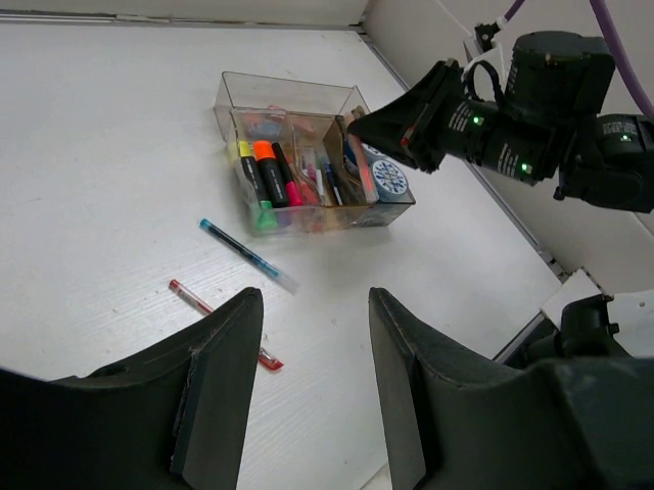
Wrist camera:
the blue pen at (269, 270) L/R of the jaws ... Left
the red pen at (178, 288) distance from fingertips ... 0.316 meters
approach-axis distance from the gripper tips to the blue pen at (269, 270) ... 0.204 meters
